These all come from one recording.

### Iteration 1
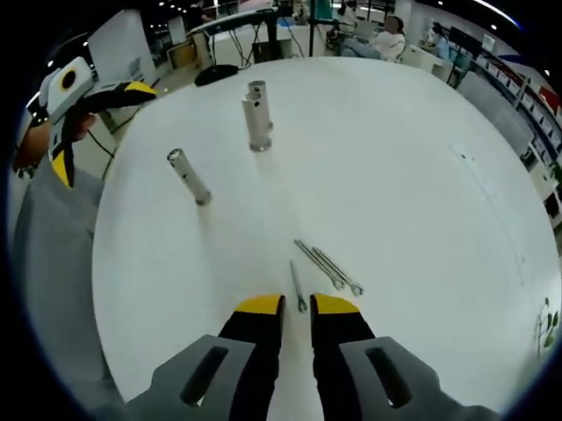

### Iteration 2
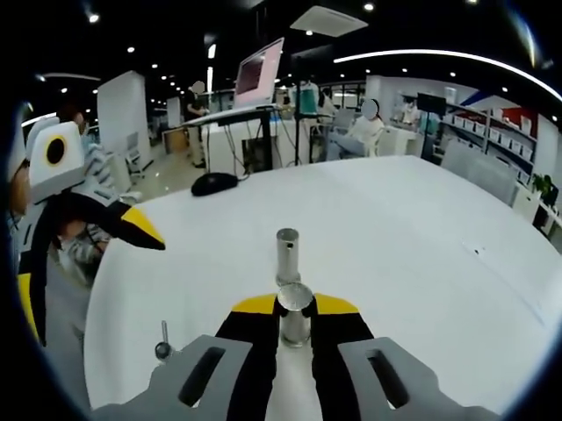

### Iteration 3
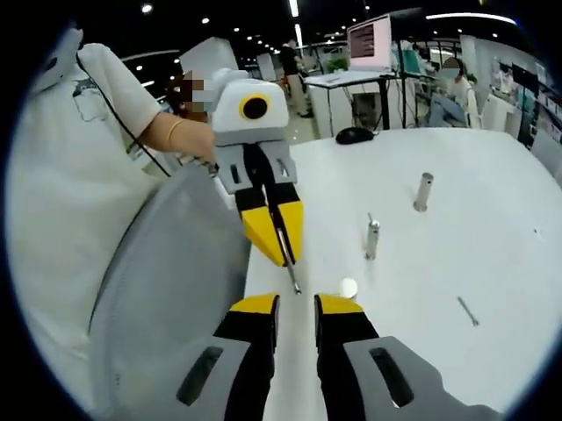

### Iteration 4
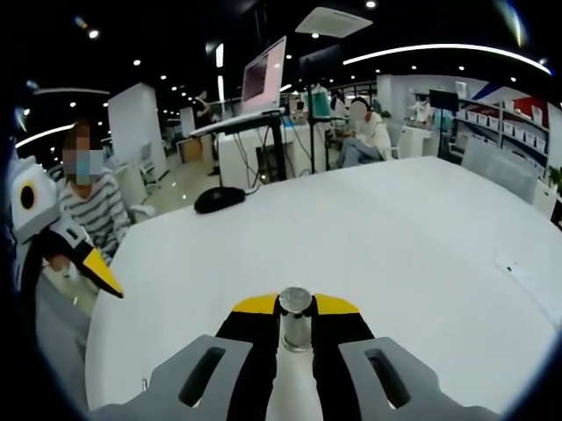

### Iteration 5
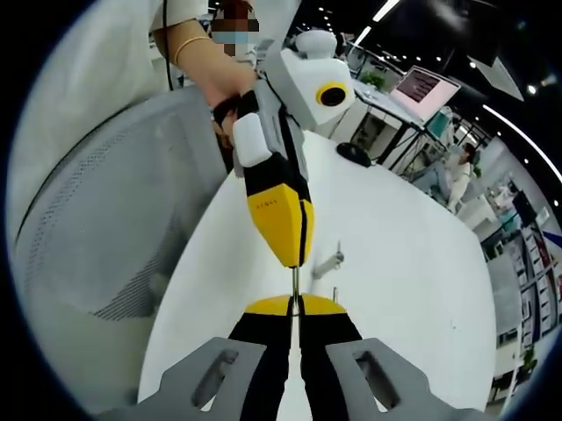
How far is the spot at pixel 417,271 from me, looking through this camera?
About 31.8 centimetres from the camera.
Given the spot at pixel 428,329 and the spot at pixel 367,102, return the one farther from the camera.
The spot at pixel 367,102, it's more distant.
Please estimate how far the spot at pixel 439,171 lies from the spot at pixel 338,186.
roughly 193.3 centimetres
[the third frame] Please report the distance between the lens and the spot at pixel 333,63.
Close to 221.5 centimetres.
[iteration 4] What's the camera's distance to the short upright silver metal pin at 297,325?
It's roughly 10.5 centimetres from the lens.
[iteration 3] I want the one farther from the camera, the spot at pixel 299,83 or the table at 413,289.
The spot at pixel 299,83 sits farther back.
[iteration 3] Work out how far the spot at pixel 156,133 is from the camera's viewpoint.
Estimated at 28.9 centimetres.
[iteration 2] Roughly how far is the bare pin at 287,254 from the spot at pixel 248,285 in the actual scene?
The distance is about 6.4 centimetres.
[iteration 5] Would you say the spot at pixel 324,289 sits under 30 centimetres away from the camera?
yes
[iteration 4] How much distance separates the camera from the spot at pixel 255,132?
Estimated at 172.9 centimetres.
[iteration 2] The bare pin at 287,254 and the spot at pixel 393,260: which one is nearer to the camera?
That's the bare pin at 287,254.
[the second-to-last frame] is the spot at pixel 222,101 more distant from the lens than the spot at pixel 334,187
yes
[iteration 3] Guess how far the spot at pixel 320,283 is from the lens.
Looks like 22.5 centimetres.
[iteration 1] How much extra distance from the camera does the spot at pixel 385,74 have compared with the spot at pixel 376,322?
My estimate is 24.8 centimetres.
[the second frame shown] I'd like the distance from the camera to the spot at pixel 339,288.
That's 18.2 centimetres.
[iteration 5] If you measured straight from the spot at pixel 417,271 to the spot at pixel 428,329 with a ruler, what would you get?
Roughly 13.3 centimetres in a straight line.
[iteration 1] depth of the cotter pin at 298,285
About 12.9 centimetres.
